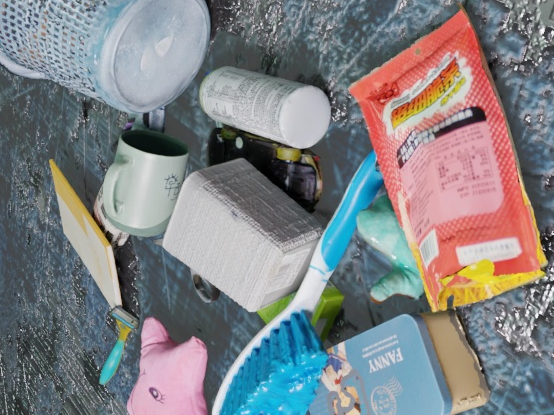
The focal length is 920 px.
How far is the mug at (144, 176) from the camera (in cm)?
105.7
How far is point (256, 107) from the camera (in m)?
0.854
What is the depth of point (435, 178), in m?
0.654
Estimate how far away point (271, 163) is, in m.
0.886
